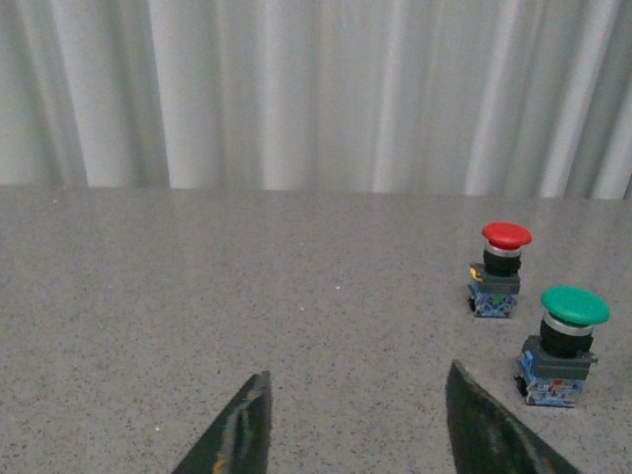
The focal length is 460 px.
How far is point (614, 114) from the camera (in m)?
0.652
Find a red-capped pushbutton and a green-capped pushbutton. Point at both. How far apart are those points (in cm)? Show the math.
Red-capped pushbutton: at (508, 237), depth ≈ 36.4 cm
Green-capped pushbutton: at (575, 306), depth ≈ 27.6 cm
Gap in the image plane ≈ 5.1 cm
Depth gap = 36.4 − 27.6 = 8.8 cm
Straight-line distance = √(gap in the image plane² + depth gap²) = √(5.1² + 8.8²) = 10.2 cm
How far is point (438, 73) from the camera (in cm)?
63.1
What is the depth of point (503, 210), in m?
0.641
